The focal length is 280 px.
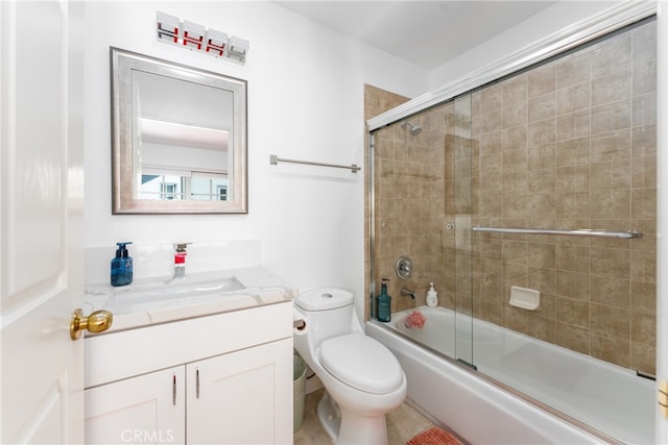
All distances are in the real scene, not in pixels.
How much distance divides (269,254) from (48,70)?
1250 millimetres

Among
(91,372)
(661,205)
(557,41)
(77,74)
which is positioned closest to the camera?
(661,205)

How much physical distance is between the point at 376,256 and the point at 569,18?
1832 mm

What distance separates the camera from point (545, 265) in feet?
5.72

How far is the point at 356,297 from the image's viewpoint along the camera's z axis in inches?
78.2

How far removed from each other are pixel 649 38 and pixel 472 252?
4.17 ft

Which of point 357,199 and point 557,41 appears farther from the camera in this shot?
point 357,199

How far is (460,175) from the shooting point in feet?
6.13

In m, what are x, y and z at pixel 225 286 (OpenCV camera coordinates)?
(-0.50, 0.30, 1.30)

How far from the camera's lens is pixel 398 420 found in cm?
155

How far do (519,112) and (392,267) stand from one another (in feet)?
4.34

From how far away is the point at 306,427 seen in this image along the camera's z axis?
1.51 m

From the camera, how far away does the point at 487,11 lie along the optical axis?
173cm

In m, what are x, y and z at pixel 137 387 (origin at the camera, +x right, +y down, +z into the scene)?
(-0.61, 0.51, 0.86)

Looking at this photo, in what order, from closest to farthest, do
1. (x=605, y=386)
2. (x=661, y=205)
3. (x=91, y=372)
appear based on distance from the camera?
1. (x=661, y=205)
2. (x=91, y=372)
3. (x=605, y=386)

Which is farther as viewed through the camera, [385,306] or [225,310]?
[385,306]

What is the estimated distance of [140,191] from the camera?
129cm

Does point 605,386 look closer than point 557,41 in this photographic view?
No

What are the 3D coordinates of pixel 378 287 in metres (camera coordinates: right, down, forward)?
(0.33, 0.47, 2.04)

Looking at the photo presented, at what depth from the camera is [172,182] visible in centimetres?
137

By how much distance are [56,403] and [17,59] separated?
55 centimetres

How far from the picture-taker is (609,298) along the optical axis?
1496 millimetres

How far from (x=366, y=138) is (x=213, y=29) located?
111 cm
